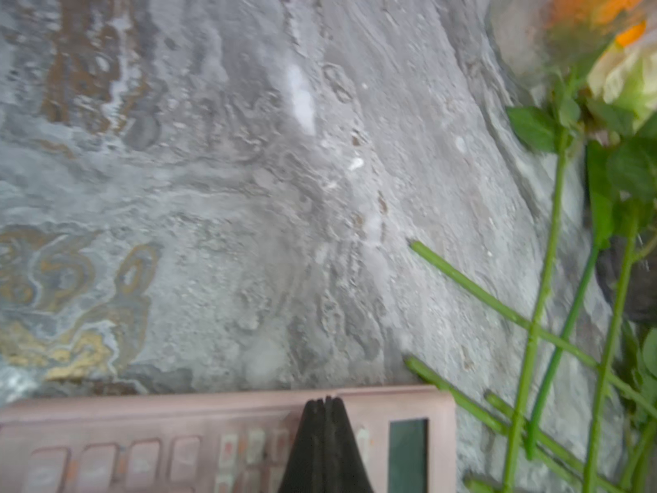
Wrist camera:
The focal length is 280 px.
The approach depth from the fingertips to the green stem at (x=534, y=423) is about 4.5 centimetres.
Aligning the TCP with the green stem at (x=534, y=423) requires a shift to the right.
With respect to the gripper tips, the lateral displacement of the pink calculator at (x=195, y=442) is 3.8 centimetres to the left.
